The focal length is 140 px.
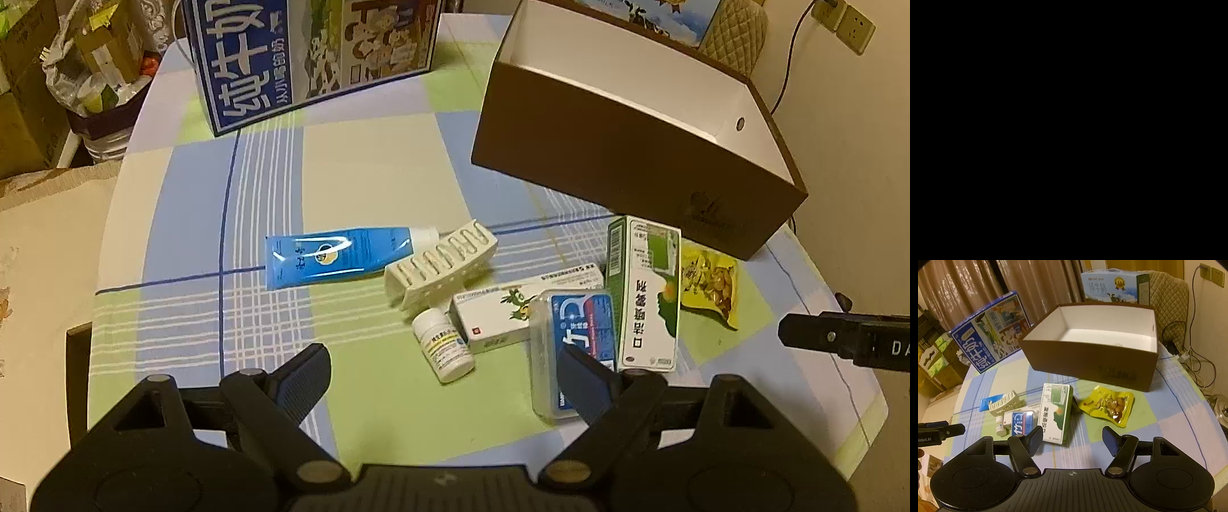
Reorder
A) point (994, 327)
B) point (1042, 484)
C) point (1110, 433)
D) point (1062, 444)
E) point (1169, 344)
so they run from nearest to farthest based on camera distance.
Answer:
point (1042, 484), point (1110, 433), point (1062, 444), point (994, 327), point (1169, 344)

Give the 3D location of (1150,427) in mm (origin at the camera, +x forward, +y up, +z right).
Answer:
(264, -68, 160)

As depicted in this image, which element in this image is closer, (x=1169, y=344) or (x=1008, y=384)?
(x=1008, y=384)

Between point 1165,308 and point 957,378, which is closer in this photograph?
point 1165,308

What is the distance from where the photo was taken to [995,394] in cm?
42.7

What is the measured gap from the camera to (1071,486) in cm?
4.8

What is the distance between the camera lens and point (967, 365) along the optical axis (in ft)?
3.347

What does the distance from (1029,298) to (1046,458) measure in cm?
159.4

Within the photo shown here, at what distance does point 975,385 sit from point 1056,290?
4.328 feet

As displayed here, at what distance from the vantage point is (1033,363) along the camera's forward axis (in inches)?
16.35

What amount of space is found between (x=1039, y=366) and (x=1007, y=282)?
135.7cm

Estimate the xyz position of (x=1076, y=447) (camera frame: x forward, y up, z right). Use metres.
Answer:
(0.278, -0.106, 0.008)

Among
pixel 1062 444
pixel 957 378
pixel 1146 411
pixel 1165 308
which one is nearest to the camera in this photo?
pixel 1062 444

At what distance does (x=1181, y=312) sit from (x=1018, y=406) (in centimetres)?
97.6

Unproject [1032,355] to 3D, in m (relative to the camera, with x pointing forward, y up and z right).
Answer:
(0.383, 0.108, -0.111)

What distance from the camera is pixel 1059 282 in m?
1.143

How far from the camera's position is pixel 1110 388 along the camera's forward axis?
1.137ft

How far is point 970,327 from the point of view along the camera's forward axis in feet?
1.218

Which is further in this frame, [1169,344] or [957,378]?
[957,378]

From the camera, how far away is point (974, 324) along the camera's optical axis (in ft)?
1.224

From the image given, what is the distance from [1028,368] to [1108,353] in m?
0.292

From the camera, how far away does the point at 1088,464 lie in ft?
0.825

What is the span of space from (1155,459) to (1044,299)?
1.644 m
